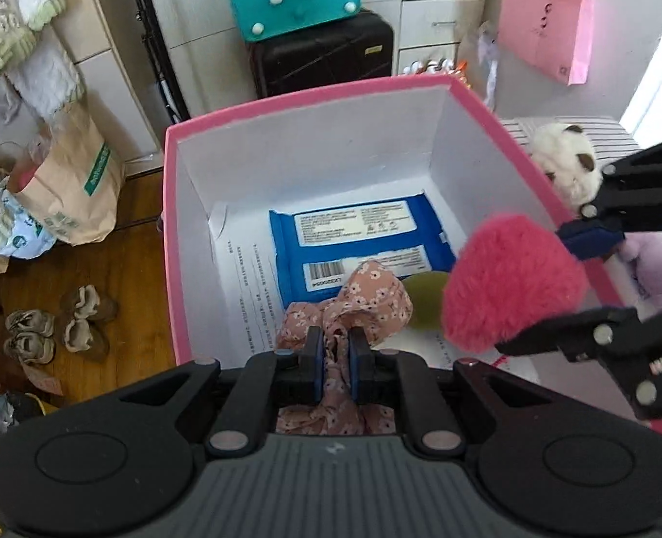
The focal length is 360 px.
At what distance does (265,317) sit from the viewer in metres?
0.24

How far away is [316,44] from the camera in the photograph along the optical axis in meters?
0.68

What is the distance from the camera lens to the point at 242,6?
0.57 m

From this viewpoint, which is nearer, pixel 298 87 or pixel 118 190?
pixel 298 87

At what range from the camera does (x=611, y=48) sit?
53.5 cm

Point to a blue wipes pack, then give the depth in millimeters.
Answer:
(360,243), 255 millimeters

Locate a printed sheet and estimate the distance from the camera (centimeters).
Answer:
[253, 287], 25.2 centimeters

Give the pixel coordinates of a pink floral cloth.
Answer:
[370,297]

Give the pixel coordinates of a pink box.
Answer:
[282, 102]

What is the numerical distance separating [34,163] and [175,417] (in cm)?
96.1

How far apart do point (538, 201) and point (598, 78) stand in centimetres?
83.0

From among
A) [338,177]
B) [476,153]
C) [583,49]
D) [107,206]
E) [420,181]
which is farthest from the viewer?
[107,206]

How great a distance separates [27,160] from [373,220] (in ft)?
3.07

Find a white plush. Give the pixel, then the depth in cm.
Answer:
(564,160), 24.7 cm

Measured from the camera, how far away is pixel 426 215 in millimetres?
269

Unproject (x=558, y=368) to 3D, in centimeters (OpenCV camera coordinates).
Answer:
(14.2, 6.4, 18.8)

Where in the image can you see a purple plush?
[661, 262]

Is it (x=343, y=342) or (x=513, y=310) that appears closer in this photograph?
(x=513, y=310)

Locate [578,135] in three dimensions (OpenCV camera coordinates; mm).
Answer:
(217, -114, 246)

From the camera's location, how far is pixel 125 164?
107.4cm

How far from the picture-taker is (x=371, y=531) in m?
0.04

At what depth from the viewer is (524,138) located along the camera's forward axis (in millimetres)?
334

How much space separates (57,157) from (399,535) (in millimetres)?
951
